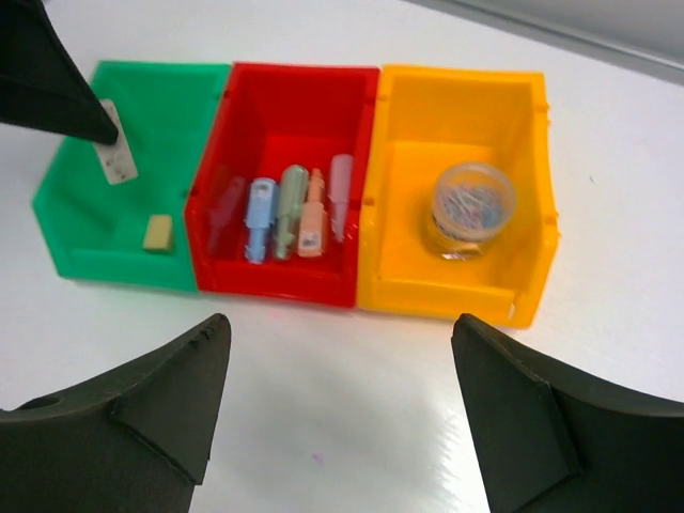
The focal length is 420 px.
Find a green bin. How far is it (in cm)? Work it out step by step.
Pixel: (119, 268)
Endpoints: (109, 283), (142, 62)
Size in the image = √((142 - 109)² + (283 - 62)²) = 223 px
Physical size ≈ 18.1 cm
Depth = focal length · physical size / size in the image = 420 · 18.1 / 223 = 34.1 cm
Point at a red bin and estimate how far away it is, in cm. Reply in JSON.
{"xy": [273, 282], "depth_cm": 29.7}
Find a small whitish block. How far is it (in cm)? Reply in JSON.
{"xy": [115, 157], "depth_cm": 28.8}
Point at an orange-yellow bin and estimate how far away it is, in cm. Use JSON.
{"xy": [438, 294], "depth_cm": 28.3}
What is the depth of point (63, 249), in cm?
31.7
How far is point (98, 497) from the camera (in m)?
0.069
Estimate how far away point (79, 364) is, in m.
0.329
